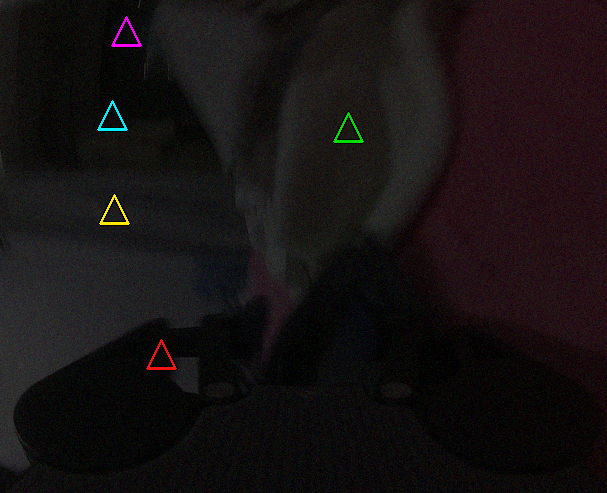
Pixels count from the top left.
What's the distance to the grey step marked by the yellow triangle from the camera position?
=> 156.5 centimetres
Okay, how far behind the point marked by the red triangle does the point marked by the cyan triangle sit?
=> 257.9 centimetres
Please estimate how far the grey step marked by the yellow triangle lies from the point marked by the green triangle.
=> 184.2 centimetres
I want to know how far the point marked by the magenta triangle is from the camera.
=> 226.1 centimetres
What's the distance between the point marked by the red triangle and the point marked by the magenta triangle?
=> 385.8 centimetres
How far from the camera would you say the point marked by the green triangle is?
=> 17.7 centimetres
